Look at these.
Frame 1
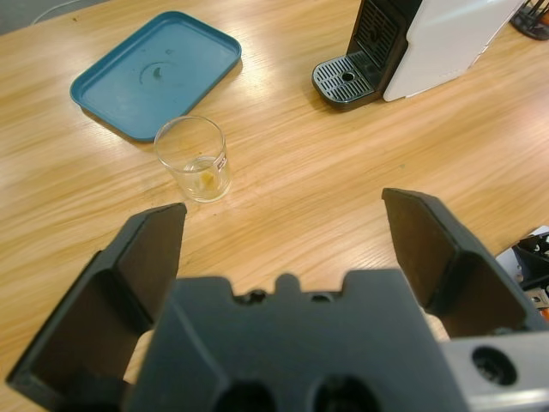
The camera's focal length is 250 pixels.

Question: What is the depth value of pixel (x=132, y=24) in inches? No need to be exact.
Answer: 17 inches

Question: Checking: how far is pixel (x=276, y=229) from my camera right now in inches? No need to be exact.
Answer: 13 inches

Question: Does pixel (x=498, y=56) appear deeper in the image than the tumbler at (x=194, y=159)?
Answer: Yes

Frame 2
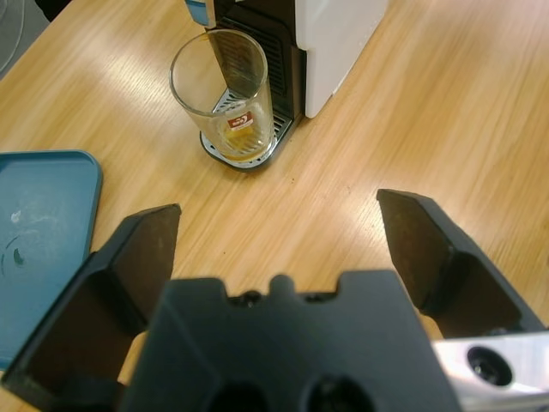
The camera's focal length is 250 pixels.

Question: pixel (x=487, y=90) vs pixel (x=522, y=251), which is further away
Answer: Pixel (x=487, y=90)

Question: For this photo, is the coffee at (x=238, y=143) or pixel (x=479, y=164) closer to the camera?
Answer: The coffee at (x=238, y=143)

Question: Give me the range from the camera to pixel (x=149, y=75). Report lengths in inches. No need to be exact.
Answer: 13 inches

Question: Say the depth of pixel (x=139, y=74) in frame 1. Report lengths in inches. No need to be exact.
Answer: 16 inches

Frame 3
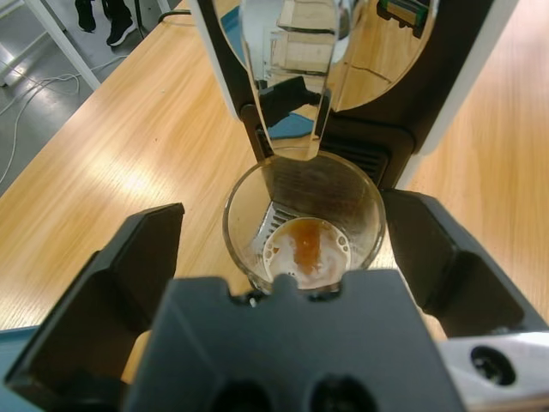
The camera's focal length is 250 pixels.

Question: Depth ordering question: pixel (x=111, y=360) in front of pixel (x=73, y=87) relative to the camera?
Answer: Yes

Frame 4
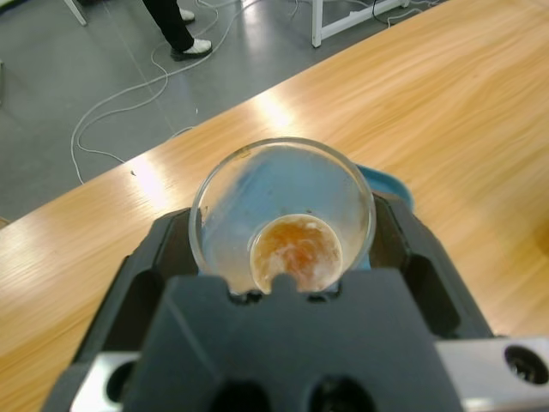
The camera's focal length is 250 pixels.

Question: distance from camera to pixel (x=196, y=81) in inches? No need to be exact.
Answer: 63 inches

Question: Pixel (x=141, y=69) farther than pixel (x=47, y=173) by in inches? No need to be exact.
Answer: 12 inches

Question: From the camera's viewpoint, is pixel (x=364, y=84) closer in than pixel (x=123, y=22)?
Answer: Yes

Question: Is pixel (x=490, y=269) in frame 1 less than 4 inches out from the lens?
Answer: Yes

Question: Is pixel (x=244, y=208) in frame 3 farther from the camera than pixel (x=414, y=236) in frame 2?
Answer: Yes

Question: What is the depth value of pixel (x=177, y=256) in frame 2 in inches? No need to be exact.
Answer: 11 inches

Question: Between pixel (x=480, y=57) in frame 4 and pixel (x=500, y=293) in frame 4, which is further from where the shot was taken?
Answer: Pixel (x=480, y=57) in frame 4

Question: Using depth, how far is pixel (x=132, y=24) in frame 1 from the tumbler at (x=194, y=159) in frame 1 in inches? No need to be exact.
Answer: 12 inches

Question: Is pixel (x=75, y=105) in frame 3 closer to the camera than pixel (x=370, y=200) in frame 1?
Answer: No

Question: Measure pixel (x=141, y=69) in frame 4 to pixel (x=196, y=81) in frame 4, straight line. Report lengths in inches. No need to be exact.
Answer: 19 inches

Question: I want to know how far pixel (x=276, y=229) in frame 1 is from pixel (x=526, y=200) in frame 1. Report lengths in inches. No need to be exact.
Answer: 15 inches

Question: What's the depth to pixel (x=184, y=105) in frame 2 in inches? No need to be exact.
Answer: 7 inches

